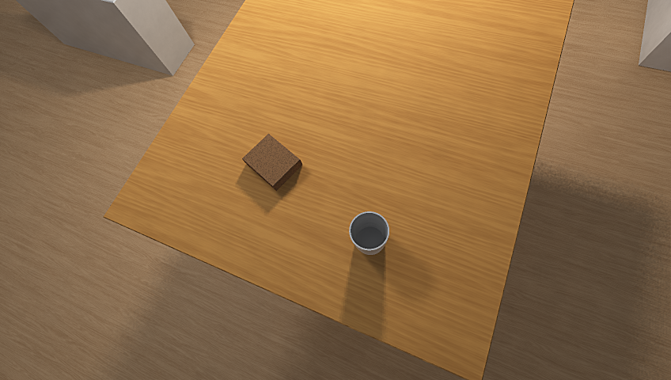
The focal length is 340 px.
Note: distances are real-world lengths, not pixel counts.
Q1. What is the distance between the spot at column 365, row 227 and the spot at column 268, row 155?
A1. 25 centimetres.

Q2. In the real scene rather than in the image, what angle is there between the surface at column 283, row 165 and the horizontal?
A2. 0 deg.

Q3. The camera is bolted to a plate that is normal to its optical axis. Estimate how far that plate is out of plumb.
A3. 67 deg.

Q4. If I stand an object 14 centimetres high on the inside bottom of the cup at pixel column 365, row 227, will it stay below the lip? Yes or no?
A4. No.

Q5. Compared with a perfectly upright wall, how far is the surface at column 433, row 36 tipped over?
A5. 90 deg.

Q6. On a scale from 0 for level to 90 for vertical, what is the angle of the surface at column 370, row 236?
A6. 0 deg.

